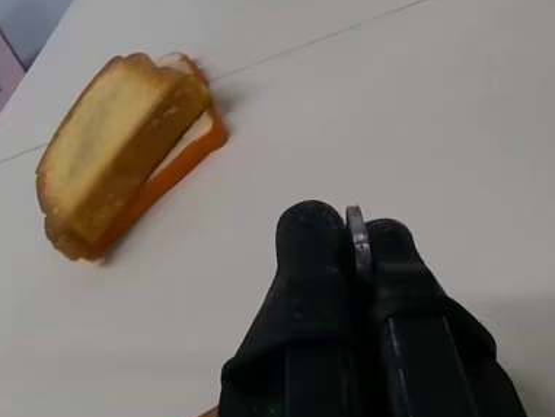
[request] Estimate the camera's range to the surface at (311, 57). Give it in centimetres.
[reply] 29.1 cm
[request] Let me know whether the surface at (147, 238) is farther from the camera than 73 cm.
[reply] No
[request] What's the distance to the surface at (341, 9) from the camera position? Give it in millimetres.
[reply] 299 mm
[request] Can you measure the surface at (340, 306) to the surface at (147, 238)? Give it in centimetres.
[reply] 24.3 cm
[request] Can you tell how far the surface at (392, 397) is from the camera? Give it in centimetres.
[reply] 6.0 cm
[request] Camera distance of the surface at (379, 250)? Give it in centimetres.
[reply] 8.5 cm
